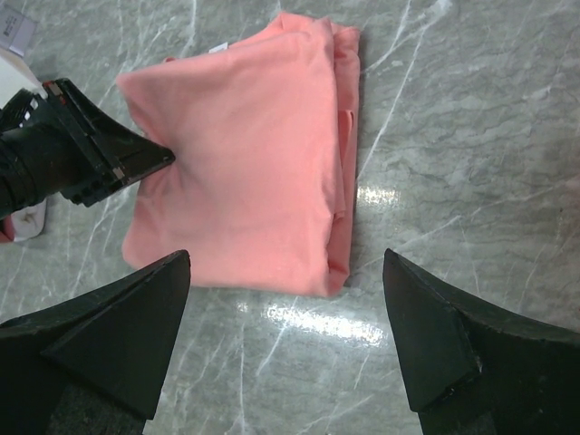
Which has the larger depth value, the spot at pixel (486, 384) or the spot at pixel (82, 278)? Return JSON.
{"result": "spot at pixel (82, 278)"}
Say the depth of the folded salmon-pink t-shirt at (245, 163). Give it in metres. Return JSON.
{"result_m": 0.326}
Now determine: the spot at pixel (156, 283) or the spot at pixel (227, 98), which is farther from the camera? Return JSON.
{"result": "spot at pixel (227, 98)"}
